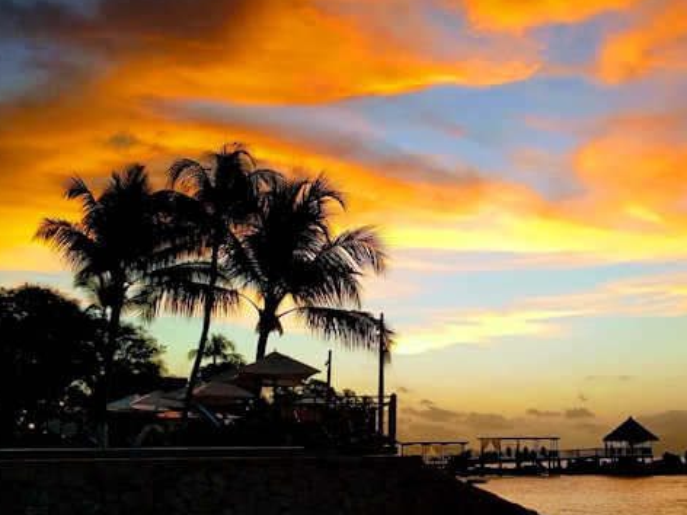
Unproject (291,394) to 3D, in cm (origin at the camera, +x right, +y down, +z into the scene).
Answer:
(-131, 369, 2498)

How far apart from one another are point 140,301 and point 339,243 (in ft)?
26.3

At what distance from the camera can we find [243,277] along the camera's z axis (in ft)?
101

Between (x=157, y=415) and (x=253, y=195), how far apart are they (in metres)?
8.85

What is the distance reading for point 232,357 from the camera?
75542mm

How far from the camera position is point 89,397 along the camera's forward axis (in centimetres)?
6106

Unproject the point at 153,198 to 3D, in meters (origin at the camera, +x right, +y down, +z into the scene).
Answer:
(-6.76, -2.16, 34.16)

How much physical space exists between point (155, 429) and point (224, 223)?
1010cm

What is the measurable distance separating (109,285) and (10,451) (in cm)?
2094

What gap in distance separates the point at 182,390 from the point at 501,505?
2214 centimetres

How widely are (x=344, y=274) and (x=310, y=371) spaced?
8251mm

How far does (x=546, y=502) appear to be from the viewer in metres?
72.0

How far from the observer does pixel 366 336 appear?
1155 inches

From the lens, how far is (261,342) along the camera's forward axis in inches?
1113

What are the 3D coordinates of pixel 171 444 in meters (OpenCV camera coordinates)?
(-3.75, 4.16, 21.24)

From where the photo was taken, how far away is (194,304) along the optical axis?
32611mm

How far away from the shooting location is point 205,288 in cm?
3237

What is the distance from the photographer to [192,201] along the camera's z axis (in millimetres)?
32145
